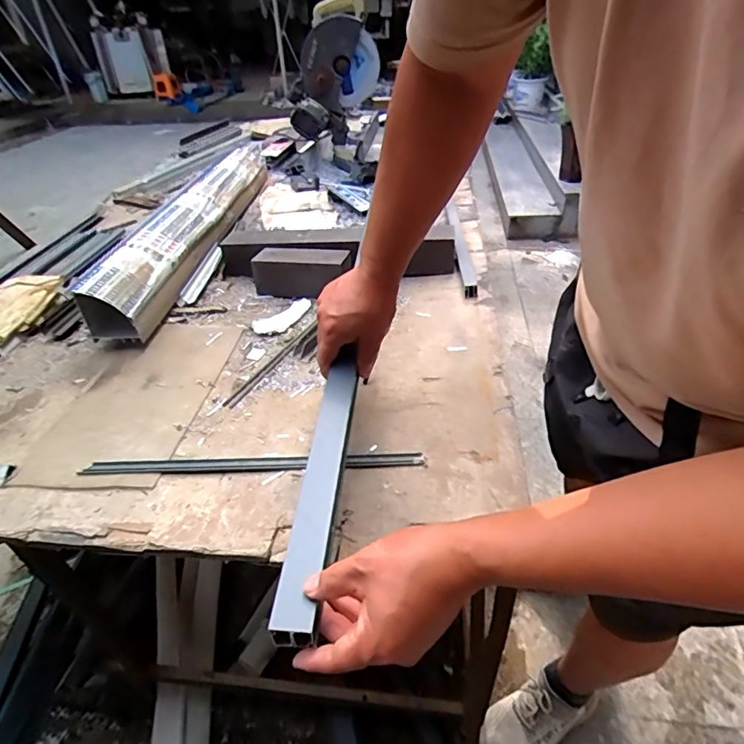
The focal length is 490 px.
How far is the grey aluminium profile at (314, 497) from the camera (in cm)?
52.3
